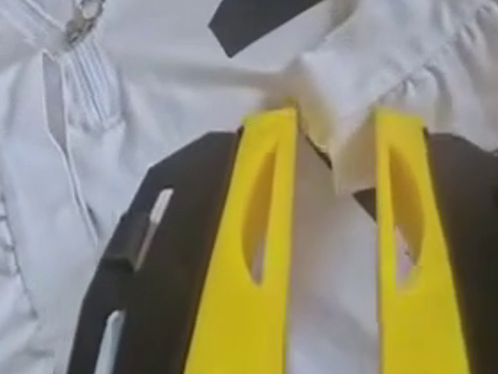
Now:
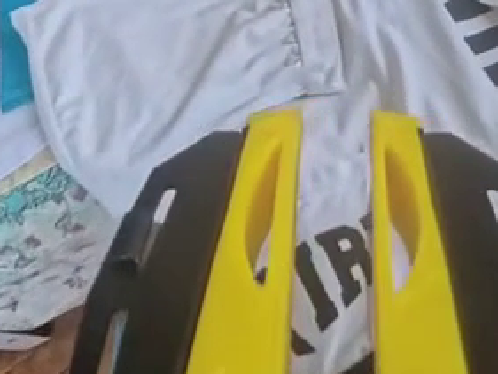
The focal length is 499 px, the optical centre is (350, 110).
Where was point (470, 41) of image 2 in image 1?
hidden
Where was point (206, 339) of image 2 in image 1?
on the gripper
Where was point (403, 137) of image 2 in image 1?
moved
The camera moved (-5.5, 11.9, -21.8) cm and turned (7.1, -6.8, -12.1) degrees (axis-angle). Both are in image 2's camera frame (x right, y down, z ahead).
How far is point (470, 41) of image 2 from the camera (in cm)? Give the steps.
Same point in image 1: hidden, so can't triangulate
Depth by eye ≈ 38.2 cm
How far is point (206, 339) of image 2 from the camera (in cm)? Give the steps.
Same point in image 1: it moves with the camera, so can't triangulate
Depth by eye ≈ 6.9 cm
